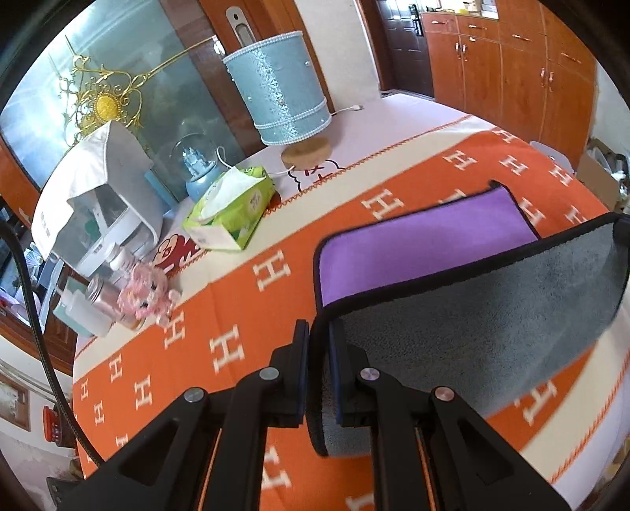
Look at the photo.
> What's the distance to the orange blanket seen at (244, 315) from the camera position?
Approx. 283 millimeters
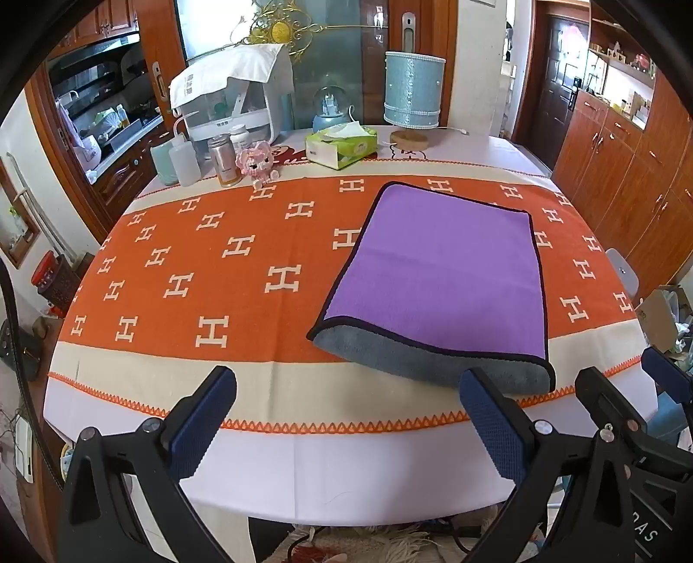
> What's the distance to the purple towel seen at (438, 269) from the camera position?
Approx. 346 millimeters
